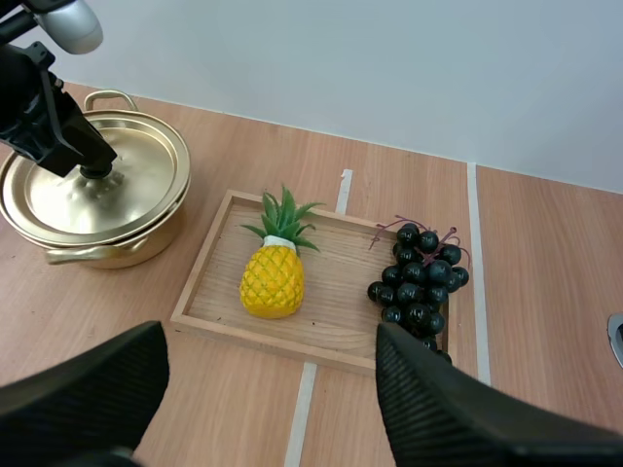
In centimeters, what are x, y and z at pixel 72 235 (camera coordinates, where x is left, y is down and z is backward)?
(20.9, -0.1, -32.4)

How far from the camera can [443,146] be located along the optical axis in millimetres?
506

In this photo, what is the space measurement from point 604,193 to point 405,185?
27.8cm

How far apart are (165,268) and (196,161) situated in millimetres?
154

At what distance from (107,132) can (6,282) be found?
18.0 cm

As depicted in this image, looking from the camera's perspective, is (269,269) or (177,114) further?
(177,114)

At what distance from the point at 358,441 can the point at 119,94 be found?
41.9cm

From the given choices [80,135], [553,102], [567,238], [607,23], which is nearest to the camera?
[80,135]

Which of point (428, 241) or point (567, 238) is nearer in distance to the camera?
point (428, 241)

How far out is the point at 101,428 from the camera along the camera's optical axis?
8.2 cm

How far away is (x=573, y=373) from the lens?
371 millimetres

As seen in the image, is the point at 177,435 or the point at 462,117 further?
the point at 462,117

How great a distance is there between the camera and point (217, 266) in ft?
1.285

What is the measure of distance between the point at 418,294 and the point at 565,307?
0.199m

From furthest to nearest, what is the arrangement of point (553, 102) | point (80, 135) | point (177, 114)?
point (177, 114) → point (553, 102) → point (80, 135)

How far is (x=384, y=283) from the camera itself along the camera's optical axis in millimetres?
373

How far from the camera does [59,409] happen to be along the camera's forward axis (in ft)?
0.227

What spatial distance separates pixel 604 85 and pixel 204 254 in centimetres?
45.4

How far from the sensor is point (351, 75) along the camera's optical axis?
0.447 m

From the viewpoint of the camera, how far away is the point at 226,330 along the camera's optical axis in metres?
0.342

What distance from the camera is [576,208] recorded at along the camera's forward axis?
49.0 cm

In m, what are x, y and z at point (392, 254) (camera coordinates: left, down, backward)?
(-0.086, 0.020, -0.417)

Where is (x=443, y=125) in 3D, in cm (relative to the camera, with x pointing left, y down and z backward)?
(-16.3, -14.2, -47.9)
